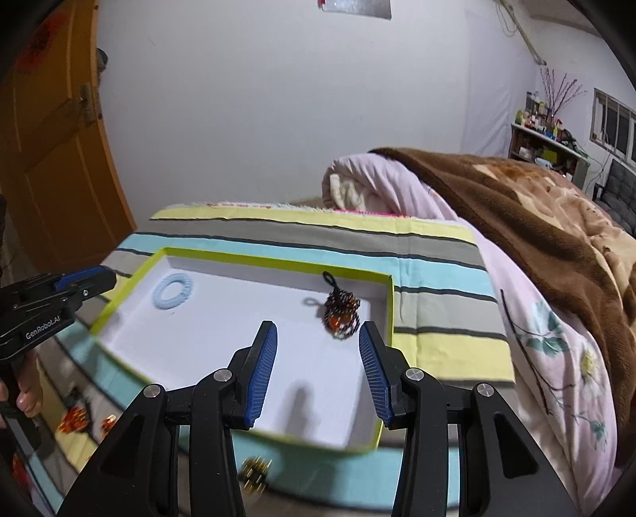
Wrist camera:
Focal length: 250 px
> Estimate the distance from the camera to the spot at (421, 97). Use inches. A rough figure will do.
43 in.
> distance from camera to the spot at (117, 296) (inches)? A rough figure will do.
8 in.
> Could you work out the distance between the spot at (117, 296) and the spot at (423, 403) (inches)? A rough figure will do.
12 in.
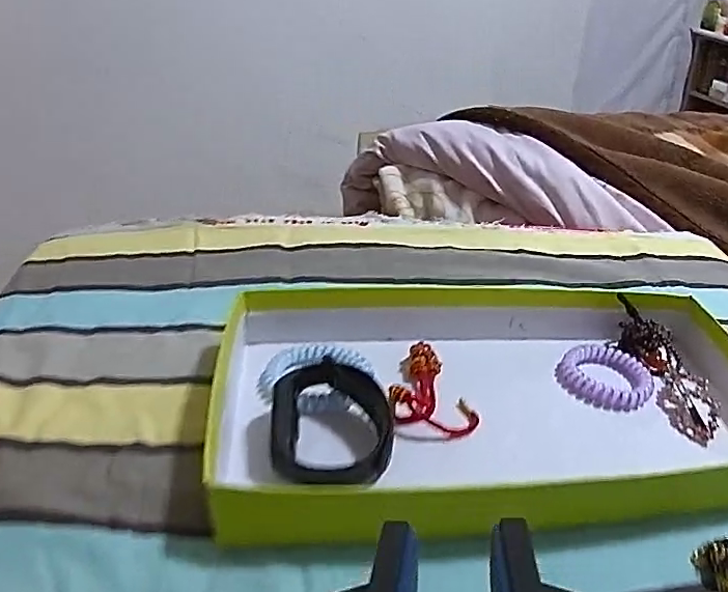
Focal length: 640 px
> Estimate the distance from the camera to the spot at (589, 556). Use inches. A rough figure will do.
9 in.
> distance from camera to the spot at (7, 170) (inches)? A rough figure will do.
44 in.
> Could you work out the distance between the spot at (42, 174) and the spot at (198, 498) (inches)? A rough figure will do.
44 in.
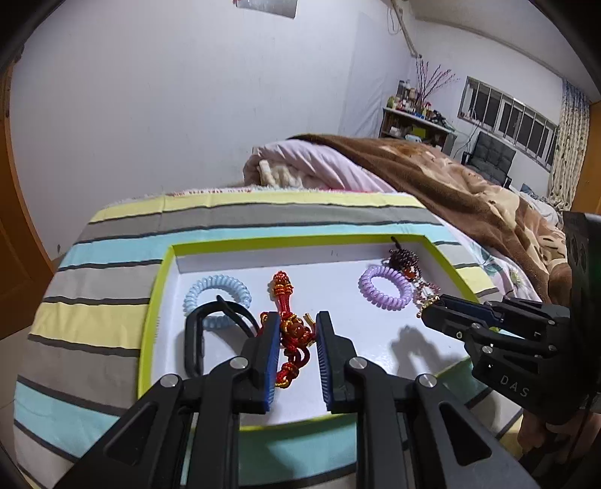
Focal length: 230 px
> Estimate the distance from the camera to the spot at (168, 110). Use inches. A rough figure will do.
31 in.
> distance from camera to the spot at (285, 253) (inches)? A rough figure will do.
9 in.
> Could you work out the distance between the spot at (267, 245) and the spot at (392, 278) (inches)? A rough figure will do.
5 in.
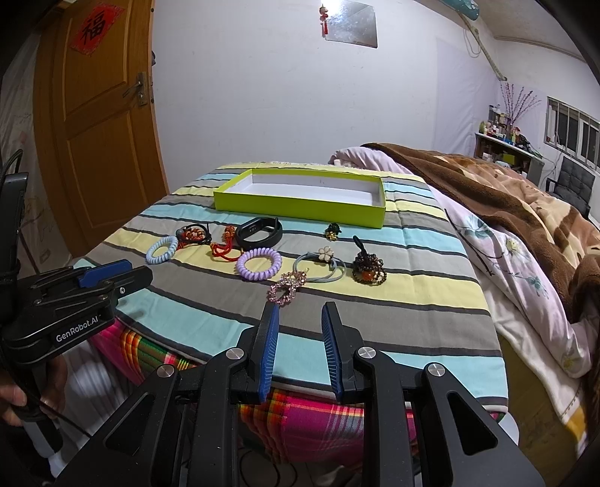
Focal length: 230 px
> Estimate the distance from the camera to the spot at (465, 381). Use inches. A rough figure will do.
5 in.
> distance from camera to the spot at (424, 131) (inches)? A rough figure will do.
59 in.
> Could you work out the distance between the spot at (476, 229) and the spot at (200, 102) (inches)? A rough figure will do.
59 in.
